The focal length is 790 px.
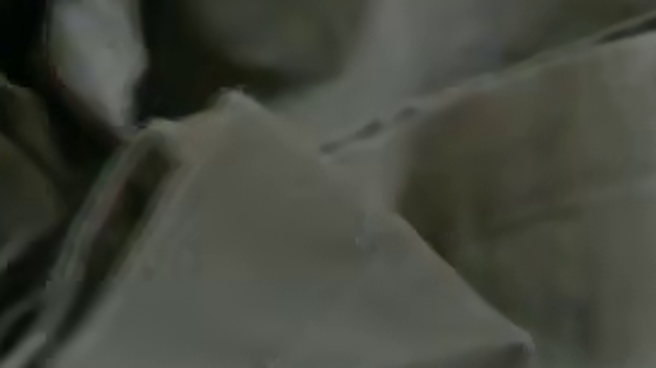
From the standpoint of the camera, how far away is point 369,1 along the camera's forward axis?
17.9 cm

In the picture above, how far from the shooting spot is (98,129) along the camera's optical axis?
0.580 ft

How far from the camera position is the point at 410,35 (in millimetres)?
179

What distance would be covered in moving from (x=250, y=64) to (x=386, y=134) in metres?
0.035

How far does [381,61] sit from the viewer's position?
180 millimetres

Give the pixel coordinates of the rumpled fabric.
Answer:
(306,253)

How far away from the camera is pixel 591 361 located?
0.173m

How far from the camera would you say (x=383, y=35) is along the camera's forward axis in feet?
0.588

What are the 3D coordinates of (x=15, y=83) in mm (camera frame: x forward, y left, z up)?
(178, 69, 22)

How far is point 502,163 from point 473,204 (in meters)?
0.011

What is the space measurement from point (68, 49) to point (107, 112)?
1.5cm

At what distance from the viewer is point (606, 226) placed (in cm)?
17.1

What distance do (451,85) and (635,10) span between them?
4.3cm

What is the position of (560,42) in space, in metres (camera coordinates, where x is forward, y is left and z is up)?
(0.177, -0.052, 0.031)

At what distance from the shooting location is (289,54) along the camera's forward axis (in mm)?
182
